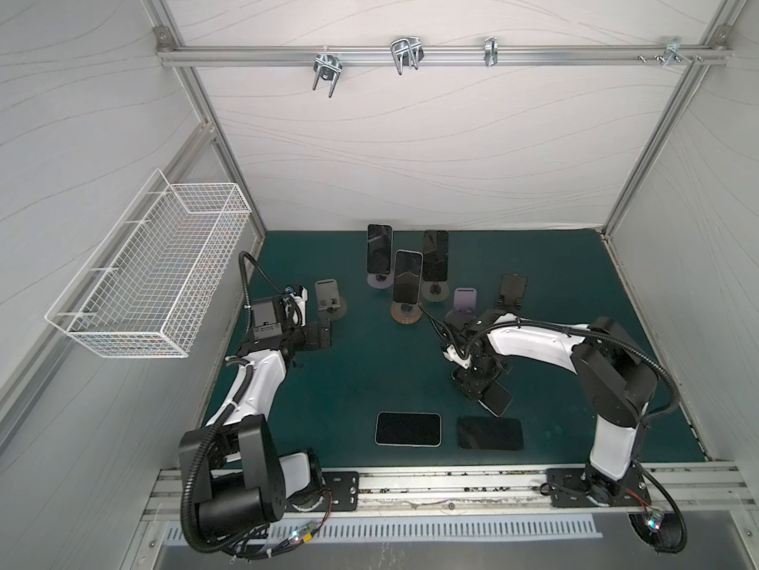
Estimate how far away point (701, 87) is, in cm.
88.3
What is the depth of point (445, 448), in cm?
80.9
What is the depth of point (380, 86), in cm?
90.4
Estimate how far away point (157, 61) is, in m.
0.79
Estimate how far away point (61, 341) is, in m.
0.54
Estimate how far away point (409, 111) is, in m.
0.95
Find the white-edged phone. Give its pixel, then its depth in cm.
(399, 428), 82.5 cm
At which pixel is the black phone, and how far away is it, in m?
(475, 431), 0.823 m
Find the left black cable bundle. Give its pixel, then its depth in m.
(253, 541), 0.703 m
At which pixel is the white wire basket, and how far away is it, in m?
(151, 284), 0.703 m
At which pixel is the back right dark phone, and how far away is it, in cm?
(435, 246), 100.8 cm
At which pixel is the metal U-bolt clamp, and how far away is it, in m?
(328, 66), 0.816 m
